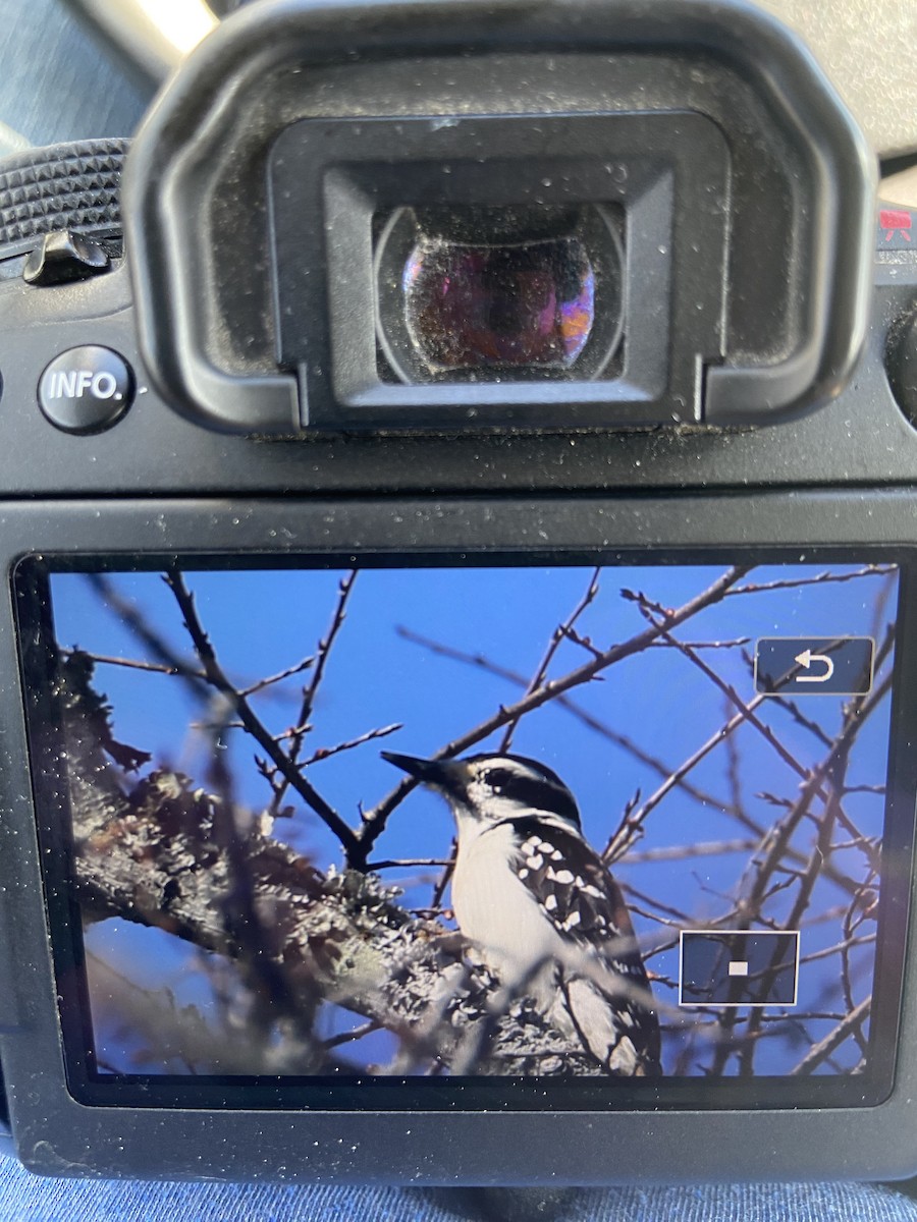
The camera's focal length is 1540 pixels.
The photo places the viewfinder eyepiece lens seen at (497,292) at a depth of 0.106 meters.
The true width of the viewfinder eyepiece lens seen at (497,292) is 0.017 meters.
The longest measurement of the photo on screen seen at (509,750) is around 0.063 meters.
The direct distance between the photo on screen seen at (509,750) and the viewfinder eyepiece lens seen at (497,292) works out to 0.035 meters.
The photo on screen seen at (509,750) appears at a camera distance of 0.119 meters.
